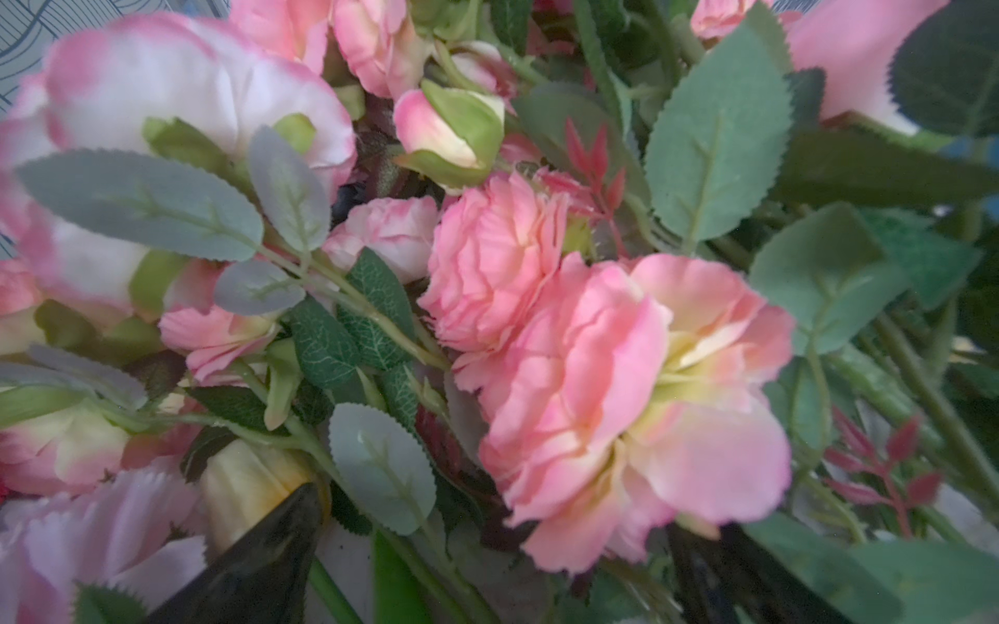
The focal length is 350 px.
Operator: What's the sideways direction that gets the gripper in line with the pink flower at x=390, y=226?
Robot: Left
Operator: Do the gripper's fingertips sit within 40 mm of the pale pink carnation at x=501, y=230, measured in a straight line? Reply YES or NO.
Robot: NO
